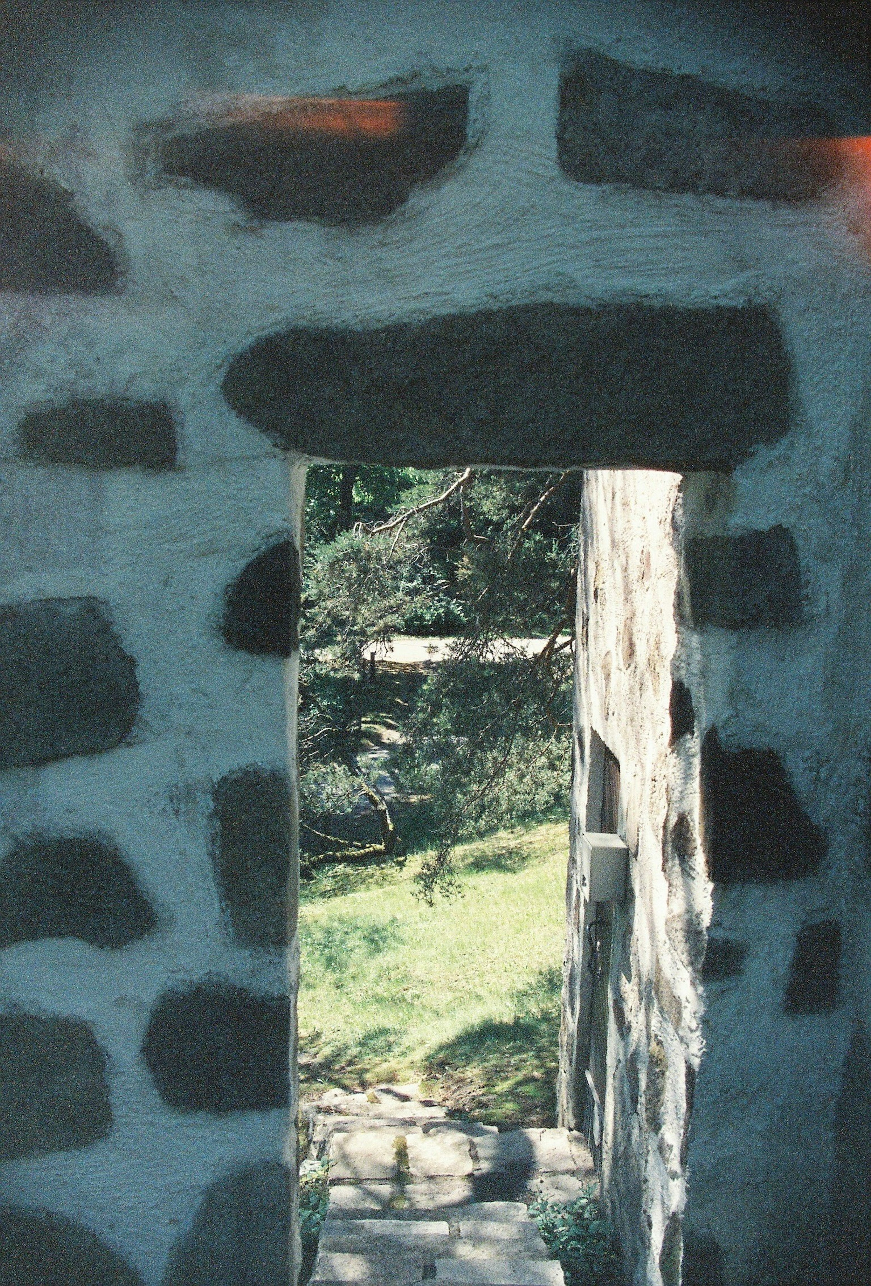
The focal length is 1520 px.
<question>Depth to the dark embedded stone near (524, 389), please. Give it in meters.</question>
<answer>3.2</answer>
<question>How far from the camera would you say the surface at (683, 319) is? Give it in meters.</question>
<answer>3.2</answer>
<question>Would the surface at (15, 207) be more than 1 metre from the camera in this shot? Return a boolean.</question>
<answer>True</answer>
